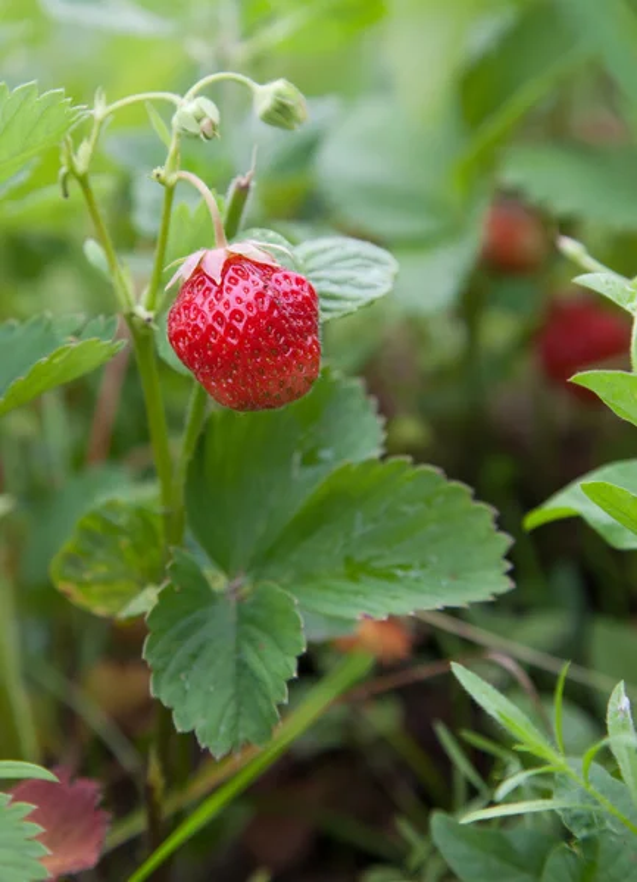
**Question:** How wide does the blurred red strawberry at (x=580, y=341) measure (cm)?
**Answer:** 2.4 centimeters, roughly.

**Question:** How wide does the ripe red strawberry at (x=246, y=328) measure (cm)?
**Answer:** 2.3 centimeters, roughly.

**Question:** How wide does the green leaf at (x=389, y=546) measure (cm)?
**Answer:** 2.3 centimeters, roughly.

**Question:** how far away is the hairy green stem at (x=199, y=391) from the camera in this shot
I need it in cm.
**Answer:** 23.7 centimeters.

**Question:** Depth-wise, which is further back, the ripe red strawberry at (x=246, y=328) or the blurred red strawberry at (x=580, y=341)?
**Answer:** It's the blurred red strawberry.

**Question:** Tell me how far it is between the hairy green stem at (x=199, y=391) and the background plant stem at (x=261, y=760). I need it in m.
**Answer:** My estimate is 0.055 meters.

